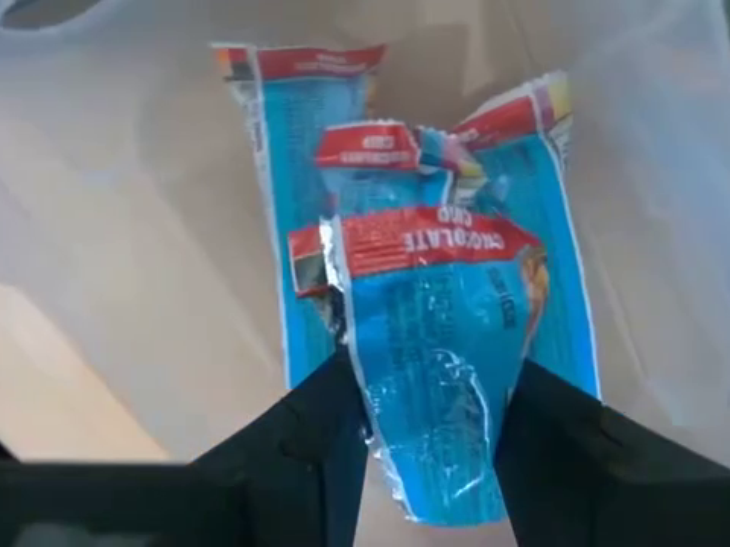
Estimate how far the slick blue bar seen at (435, 335) lies from the point at (577, 295) in the physical scene.
Answer: 43 millimeters
How far away from the viewer does the point at (625, 376) sit?
Answer: 165 millimeters
Which sits further from the lens, the point at (22, 199) or the slick blue bar seen at (435, 335)?
Answer: the point at (22, 199)
Who is nearer to the camera, the point at (406, 120) or the point at (300, 242)?
Answer: the point at (300, 242)
